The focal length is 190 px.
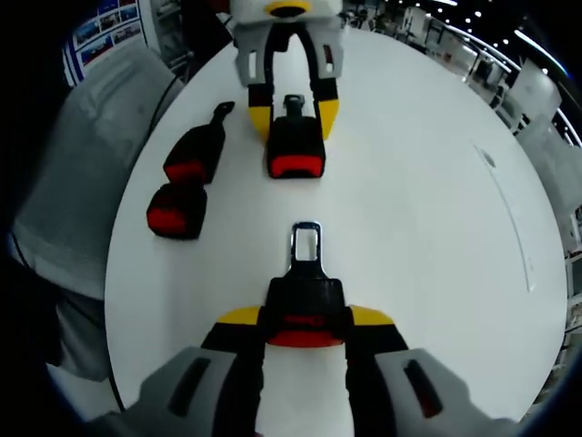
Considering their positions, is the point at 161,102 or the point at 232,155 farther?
the point at 161,102

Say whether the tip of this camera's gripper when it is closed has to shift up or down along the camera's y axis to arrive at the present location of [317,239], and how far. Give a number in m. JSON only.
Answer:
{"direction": "up", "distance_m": 0.049}

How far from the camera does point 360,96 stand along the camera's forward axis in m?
0.254

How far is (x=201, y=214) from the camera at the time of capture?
5.83 inches

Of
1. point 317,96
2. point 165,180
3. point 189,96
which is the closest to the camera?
point 317,96

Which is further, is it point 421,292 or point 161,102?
point 161,102

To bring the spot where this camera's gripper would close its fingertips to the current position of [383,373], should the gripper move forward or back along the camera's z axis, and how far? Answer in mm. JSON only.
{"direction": "back", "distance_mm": 79}

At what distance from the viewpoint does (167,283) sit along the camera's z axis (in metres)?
0.133

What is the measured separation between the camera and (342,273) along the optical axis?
0.463 ft

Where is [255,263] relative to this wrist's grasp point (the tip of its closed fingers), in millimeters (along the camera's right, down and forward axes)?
(-36, -31, 18)

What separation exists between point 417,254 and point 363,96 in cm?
26.3

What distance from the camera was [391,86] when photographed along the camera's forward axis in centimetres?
29.3

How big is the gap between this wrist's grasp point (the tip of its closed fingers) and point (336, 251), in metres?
0.053

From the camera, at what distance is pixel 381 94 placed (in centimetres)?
26.7

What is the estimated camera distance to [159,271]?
137 millimetres

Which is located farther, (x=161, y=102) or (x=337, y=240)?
(x=161, y=102)

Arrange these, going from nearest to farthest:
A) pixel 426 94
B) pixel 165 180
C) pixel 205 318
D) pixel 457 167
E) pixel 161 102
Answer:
pixel 205 318 → pixel 165 180 → pixel 457 167 → pixel 161 102 → pixel 426 94

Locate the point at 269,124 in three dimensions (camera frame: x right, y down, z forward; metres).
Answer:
(-0.027, -0.096, 0.169)

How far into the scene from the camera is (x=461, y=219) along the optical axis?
16.3 cm

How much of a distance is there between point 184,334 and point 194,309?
0.083 ft

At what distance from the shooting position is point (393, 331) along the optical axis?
72 mm

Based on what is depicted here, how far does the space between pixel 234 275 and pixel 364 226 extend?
11.4 centimetres

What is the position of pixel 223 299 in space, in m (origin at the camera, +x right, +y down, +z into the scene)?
(-0.056, 0.058, 0.131)

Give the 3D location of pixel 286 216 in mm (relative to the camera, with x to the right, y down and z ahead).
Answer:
(-9, -6, 160)

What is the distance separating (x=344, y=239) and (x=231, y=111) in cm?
22.8

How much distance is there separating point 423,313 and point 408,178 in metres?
0.139

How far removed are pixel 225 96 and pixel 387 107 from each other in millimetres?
264
